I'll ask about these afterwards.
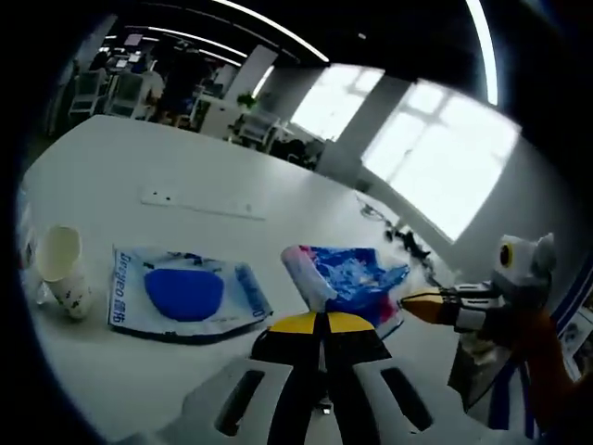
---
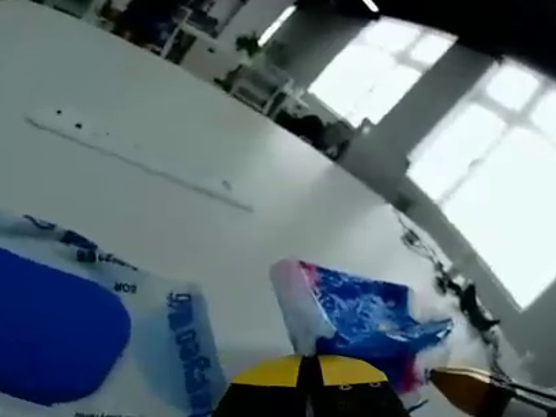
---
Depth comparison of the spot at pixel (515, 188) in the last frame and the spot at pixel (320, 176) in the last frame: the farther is the spot at pixel (515, 188) in the last frame.
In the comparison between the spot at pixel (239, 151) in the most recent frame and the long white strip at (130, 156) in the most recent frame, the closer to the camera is the long white strip at (130, 156) in the most recent frame.
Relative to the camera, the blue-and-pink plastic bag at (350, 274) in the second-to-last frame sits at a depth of 17.0 cm.
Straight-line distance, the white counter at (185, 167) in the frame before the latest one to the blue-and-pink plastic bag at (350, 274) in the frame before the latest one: 51.4 cm.
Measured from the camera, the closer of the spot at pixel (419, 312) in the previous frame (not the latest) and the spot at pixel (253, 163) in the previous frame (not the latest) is the spot at pixel (419, 312) in the previous frame (not the latest).
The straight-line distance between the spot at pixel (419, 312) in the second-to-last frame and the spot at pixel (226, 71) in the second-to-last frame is 587.7 cm.
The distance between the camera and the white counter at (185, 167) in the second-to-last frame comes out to 43.5 cm.
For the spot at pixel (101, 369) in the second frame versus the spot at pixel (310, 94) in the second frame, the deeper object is the spot at pixel (310, 94) in the second frame.
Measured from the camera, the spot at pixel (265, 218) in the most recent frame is 36.5 cm away.
